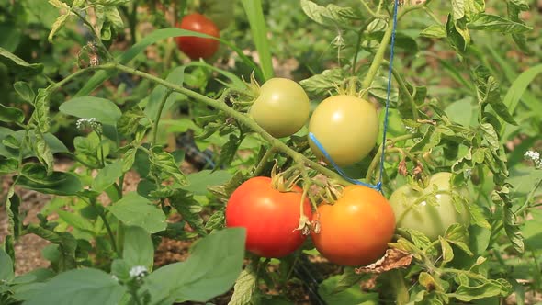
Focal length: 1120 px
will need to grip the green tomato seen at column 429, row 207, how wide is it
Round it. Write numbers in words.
Six centimetres.
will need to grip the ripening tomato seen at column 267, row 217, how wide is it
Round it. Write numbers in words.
Seven centimetres.
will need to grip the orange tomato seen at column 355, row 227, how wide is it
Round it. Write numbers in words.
Seven centimetres.
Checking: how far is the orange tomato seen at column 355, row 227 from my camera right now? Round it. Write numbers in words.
Ninety-one centimetres.
